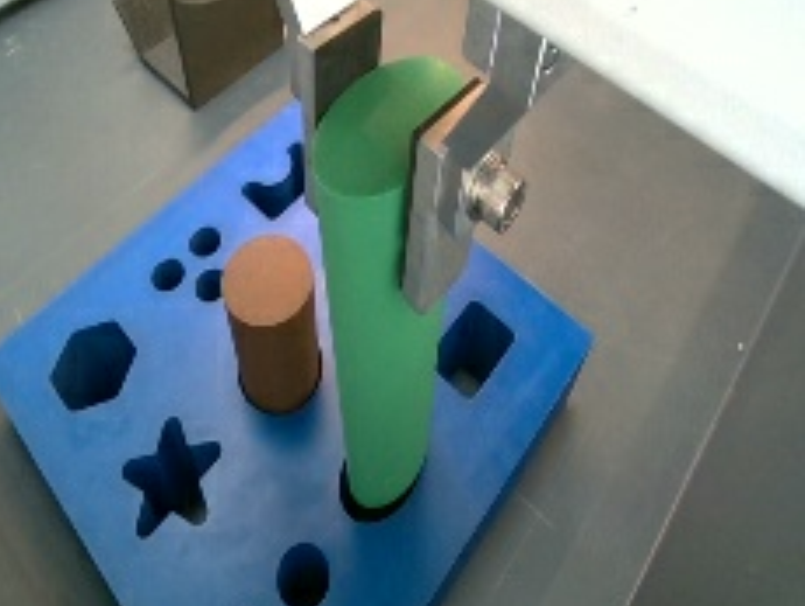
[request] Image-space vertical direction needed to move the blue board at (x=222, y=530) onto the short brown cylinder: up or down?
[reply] up
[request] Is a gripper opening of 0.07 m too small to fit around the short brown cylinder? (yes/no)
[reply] no
